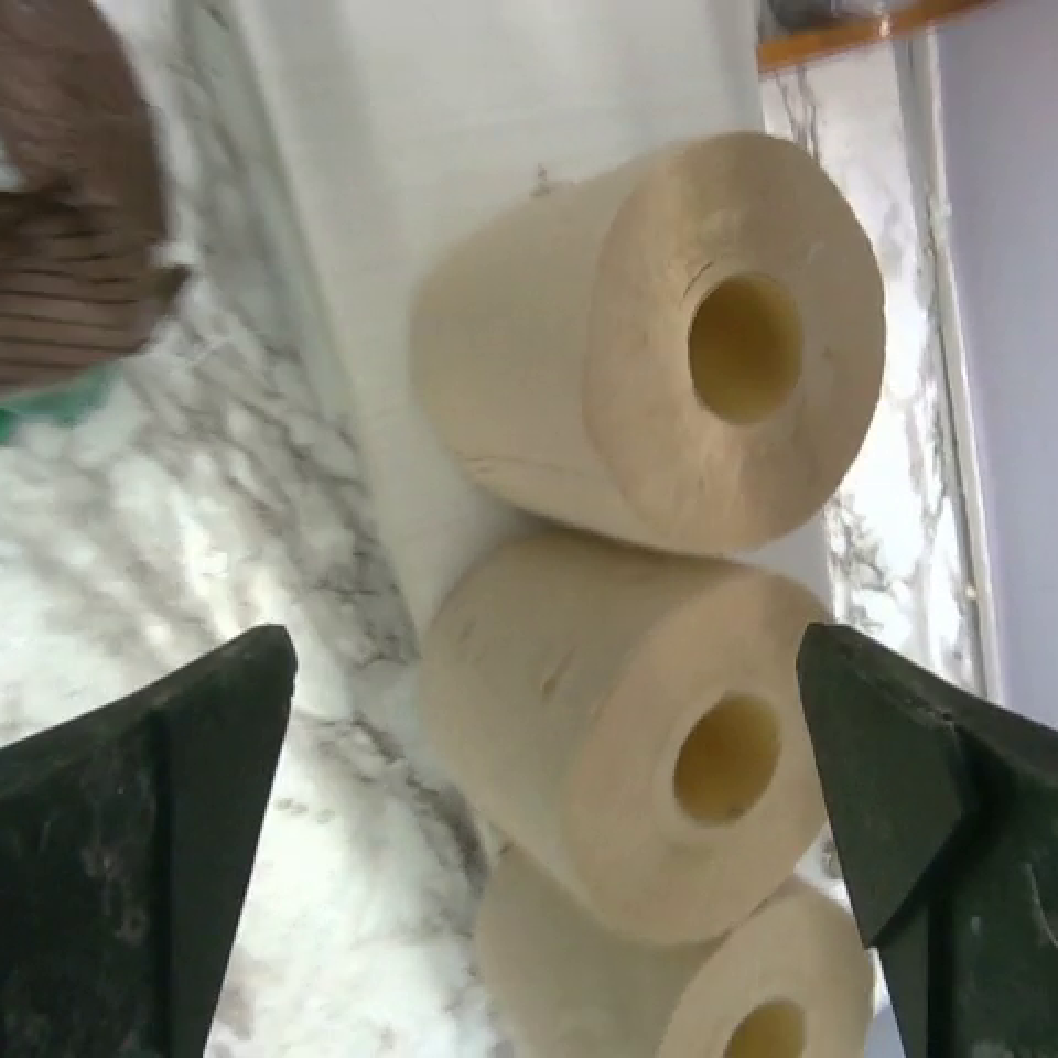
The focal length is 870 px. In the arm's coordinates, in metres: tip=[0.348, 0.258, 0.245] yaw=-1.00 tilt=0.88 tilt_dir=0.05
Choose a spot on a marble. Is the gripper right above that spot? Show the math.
Marble: at (60, 567)
Going straight down, the gripper lands at: (259, 510)
Error right in the picture ≈ -0.070 m
Error up in the picture ≈ -0.016 m
Picture right, in the arm's axes = (cos(yaw), sin(yaw)) = (cos(-1.00), sin(-1.00)) = (0.540, -0.841)
Picture up, in the arm's axes = (-sin(yaw), cos(yaw)) = (0.841, 0.540)
Move = error right * picture right + error up * picture up = -0.070 * (0.540, -0.841) + (-0.016) * (0.841, 0.540) = (-0.051, 0.050) m
Target = tip + move = (0.348, 0.258) + (-0.051, 0.050) = (0.297, 0.308) m
Length of the move = sqrt((-0.051)^2 + 0.050^2) = 0.071 m
Lined up (within 0.02 m)? 0.071 >= 0.02, so no
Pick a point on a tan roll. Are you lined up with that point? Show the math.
Tan roll: at (653, 347)
Going straight down, the gripper lands at: (259, 510)
Error right in the picture ≈ 0.062 m
Error up in the picture ≈ 0.054 m
Picture right, in the arm's axes = (cos(yaw), sin(yaw)) = (cos(-1.00), sin(-1.00)) = (0.540, -0.841)
Picture up, in the arm's axes = (-sin(yaw), cos(yaw)) = (0.841, 0.540)
Move = error right * picture right + error up * picture up = 0.062 * (0.540, -0.841) + 0.054 * (0.841, 0.540) = (0.079, -0.023) m
Target = tip + move = (0.348, 0.258) + (0.079, -0.023) = (0.427, 0.235) m
Length of the move = sqrt(0.079^2 + (-0.023)^2) = 0.082 m
Lined up (within 0.02 m)? 0.082 >= 0.02, so no
